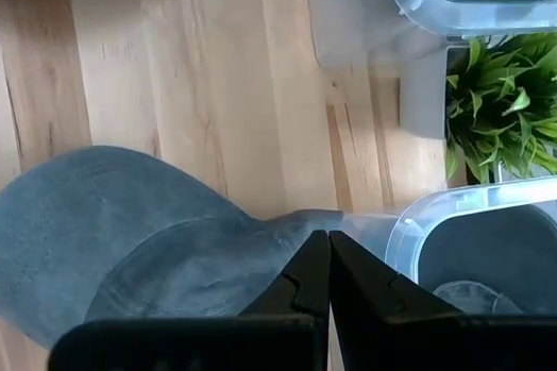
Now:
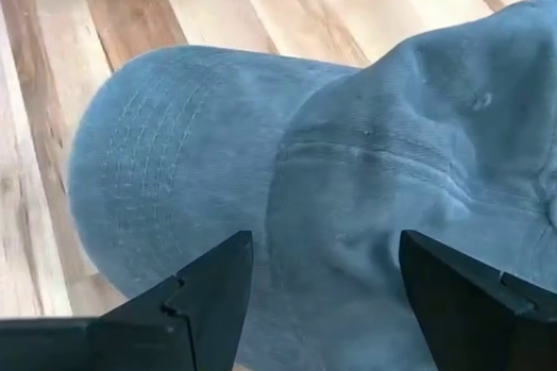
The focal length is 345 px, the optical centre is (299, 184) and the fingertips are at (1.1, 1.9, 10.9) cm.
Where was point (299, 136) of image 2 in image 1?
[113, 285]
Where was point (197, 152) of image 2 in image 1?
[52, 267]
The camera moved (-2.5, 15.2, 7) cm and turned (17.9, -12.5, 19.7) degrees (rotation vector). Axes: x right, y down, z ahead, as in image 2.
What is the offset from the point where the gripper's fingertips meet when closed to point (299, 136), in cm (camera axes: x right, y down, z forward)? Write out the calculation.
Match in image 1: (113, 285)
Lens distortion: small
With the camera's turn undone = (113, 285) rotated by (-17.9, 12.5, -19.7) degrees = (243, 455)
Parallax in y = 455 − 136 = 319 px
Pixels from centre = 455 − 184 = 271 px
Depth = (focal length × move down − pixels from centre × move ahead) / parallax = (345 × 15.2 − 271 × 7) / 319 = (5244 − 1897) / 319 = 3347 / 319 = 10.5 cm
Right of the camera = (x − centre x) × depth / focal length = (299 − 299) × 10.5 / 345 = 0.0 cm
Down from the camera = (y − centre y) × depth / focal length = (136 − 184) × 10.5 / 345 = -1.5 cm
From the fingertips = (right, down, depth) − fingertips = (0.0, -1.5, 10.5) − (1.1, 1.9, 10.9) = (-1.1, -3.4, -0.4) cm
Would closing now pinch that exact spot? no
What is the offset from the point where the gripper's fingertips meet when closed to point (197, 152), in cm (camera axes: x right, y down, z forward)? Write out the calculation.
Match in image 1: (52, 267)
Lens distortion: small
With the camera's turn undone = (52, 267) rotated by (-17.9, 12.5, -19.7) degrees = (182, 449)
Parallax in y = 449 − 152 = 297 px
Pixels from centre = 449 − 184 = 265 px
Depth = (focal length × move down − pixels from centre × move ahead) / parallax = (345 × 15.2 − 265 × 7) / 297 = (5244 − 1855) / 297 = 3389 / 297 = 11.4 cm
Right of the camera = (x − centre x) × depth / focal length = (197 − 299) × 11.4 / 345 = -3.4 cm
Down from the camera = (y − centre y) × depth / focal length = (152 − 184) × 11.4 / 345 = -1.1 cm
From the fingertips = (right, down, depth) − fingertips = (-3.4, -1.1, 11.4) − (1.1, 1.9, 10.9) = (-4.5, -3.0, 0.5) cm
Would closing now pinch that exact spot? no
